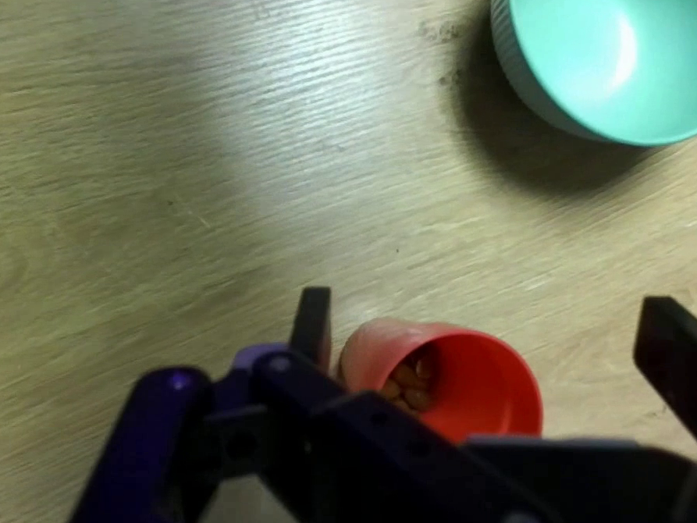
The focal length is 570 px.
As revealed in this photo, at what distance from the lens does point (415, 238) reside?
335mm

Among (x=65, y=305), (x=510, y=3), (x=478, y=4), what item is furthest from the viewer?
(x=478, y=4)

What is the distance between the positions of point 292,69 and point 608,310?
0.244 metres

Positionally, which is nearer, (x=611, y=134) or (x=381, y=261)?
(x=611, y=134)

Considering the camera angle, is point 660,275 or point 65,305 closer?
point 65,305

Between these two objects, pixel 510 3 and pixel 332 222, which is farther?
pixel 332 222

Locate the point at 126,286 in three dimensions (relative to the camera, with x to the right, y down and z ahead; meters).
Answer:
(-0.116, 0.013, 0.305)

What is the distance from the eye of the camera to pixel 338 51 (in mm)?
323

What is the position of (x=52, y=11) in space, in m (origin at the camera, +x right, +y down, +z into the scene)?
(-0.150, -0.127, 0.295)

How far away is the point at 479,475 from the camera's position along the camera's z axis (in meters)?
0.077

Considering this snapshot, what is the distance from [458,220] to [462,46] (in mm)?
103

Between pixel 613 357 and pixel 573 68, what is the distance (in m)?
0.183

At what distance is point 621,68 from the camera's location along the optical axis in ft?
1.124

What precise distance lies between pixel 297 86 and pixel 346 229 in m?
0.084

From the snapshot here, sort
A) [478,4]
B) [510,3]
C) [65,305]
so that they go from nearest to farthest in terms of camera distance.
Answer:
[510,3], [65,305], [478,4]

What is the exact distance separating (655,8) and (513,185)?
0.439 feet

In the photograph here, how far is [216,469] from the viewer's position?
0.378 feet

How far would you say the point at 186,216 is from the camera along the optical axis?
12.19 inches

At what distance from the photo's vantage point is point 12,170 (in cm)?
29.3

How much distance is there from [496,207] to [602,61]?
0.110 meters

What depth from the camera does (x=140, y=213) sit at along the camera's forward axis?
305 millimetres

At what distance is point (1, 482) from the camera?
296mm

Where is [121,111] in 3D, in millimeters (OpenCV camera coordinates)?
(-118, -78, 302)
